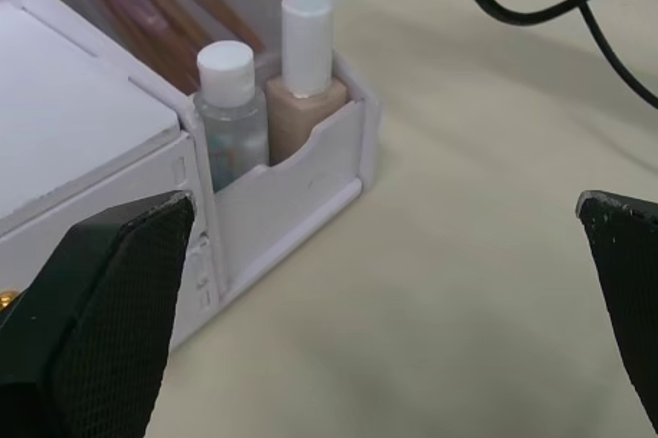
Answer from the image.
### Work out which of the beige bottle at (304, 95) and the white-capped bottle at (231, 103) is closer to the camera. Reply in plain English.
Of the beige bottle at (304, 95) and the white-capped bottle at (231, 103), the shallower in depth is the white-capped bottle.

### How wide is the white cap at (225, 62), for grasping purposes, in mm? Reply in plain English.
The breadth of the white cap at (225, 62) is about 22 mm.

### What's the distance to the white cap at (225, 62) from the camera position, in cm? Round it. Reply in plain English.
The white cap at (225, 62) lies at roughly 23 cm from the camera.

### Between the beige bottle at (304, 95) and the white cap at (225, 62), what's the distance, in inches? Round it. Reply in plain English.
The distance of the beige bottle at (304, 95) from the white cap at (225, 62) is about 2 in.

